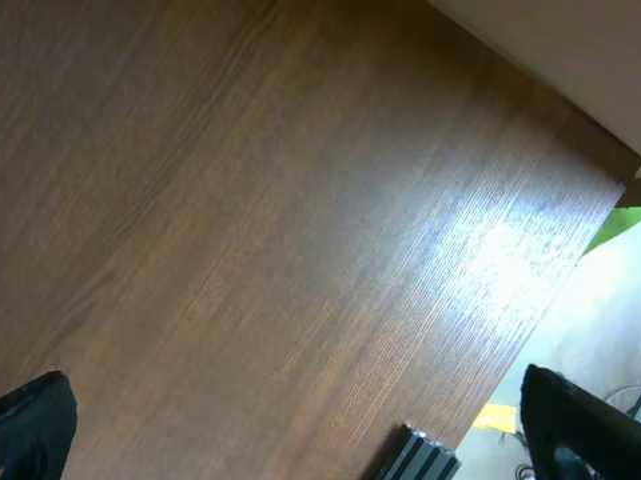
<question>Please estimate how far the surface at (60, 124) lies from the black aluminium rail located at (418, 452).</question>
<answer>18 inches.</answer>
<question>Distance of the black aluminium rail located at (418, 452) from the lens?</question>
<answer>17 inches.</answer>
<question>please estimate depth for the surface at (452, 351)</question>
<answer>18 inches.</answer>
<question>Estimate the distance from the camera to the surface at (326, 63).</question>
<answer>16 inches.</answer>
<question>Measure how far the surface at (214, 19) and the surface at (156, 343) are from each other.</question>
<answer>12 inches.</answer>
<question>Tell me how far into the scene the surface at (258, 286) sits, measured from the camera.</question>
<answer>16 inches.</answer>
